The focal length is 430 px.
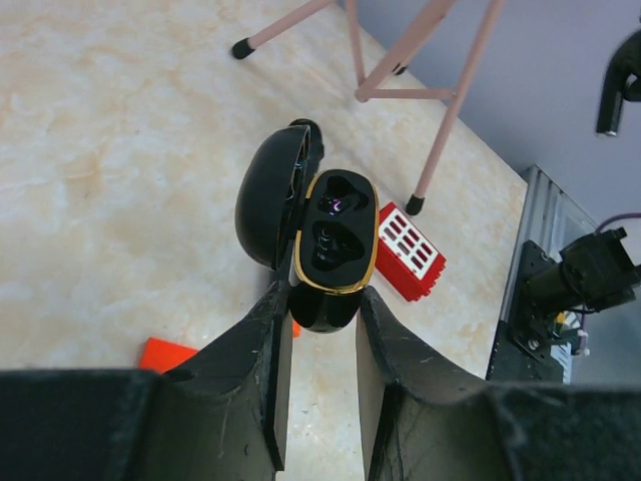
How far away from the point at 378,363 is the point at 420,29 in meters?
0.502

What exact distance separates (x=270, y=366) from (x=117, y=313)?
288 millimetres

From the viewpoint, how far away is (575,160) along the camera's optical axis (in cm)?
77.9

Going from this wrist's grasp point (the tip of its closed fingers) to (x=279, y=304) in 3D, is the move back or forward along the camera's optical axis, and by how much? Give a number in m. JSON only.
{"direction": "back", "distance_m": 0.029}

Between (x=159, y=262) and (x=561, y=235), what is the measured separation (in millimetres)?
668

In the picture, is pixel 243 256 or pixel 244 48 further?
pixel 244 48

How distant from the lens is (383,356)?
85mm

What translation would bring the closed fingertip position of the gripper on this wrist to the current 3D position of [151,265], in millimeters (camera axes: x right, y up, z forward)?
(-143, -1, 216)

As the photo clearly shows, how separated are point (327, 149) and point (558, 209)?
1.609ft

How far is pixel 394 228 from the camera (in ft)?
1.598

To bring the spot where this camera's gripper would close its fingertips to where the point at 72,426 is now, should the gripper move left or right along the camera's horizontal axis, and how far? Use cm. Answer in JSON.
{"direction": "left", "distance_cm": 1.9}

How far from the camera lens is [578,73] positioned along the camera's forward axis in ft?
2.248

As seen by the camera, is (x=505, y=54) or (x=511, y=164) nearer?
(x=505, y=54)

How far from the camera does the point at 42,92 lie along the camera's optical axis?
38.5 cm

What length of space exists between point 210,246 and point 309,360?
13.9 cm

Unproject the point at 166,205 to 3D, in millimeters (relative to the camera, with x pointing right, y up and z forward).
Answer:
(-141, 32, 396)

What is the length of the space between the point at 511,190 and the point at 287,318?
0.703m

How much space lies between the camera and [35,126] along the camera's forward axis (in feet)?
1.204

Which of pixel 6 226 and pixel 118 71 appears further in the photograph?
pixel 118 71

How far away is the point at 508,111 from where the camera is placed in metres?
0.773

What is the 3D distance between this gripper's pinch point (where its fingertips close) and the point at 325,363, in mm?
273

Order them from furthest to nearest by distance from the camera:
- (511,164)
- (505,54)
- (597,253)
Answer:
1. (511,164)
2. (505,54)
3. (597,253)

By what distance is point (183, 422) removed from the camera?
0.148 ft

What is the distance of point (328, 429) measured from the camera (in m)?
0.377

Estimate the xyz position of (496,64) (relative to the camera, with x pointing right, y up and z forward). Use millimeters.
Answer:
(299, 299, 729)

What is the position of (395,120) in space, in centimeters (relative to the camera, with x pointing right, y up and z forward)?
(11.2, 18.0, 64.9)

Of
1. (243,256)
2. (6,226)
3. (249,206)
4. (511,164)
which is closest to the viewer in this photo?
(249,206)
